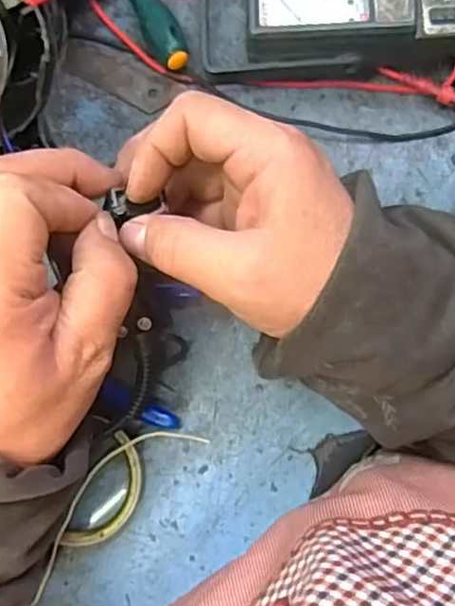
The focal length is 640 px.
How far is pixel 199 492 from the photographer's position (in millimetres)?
352

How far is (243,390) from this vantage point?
35.9 centimetres

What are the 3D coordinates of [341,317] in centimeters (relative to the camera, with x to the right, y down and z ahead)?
(4.6, 0.6, 25.6)

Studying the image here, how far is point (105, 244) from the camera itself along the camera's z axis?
0.264 meters

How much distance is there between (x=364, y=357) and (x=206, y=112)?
0.394ft

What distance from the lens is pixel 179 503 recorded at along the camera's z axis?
353 millimetres

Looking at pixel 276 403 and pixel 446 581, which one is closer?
pixel 446 581

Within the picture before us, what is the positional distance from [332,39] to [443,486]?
23.2cm

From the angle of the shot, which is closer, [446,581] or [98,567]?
[446,581]

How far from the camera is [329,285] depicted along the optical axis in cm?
25.4

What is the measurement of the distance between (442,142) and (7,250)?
256mm

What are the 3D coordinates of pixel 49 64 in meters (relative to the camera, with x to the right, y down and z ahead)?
(-0.070, -0.095, 0.256)

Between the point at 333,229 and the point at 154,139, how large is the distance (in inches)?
3.30

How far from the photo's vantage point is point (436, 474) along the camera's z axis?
28.8 cm

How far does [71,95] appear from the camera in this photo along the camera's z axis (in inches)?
15.44

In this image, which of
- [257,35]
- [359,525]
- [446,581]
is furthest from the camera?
[257,35]

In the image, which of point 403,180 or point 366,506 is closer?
point 366,506

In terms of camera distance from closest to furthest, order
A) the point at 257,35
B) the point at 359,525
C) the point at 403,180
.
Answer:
the point at 359,525
the point at 257,35
the point at 403,180

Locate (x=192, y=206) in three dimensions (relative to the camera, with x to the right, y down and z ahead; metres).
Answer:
(-0.017, -0.049, 0.323)

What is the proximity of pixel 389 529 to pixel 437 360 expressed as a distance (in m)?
0.071

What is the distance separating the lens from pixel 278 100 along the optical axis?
378 mm

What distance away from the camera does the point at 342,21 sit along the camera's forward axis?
0.336m

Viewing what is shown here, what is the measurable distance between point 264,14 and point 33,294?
202 mm
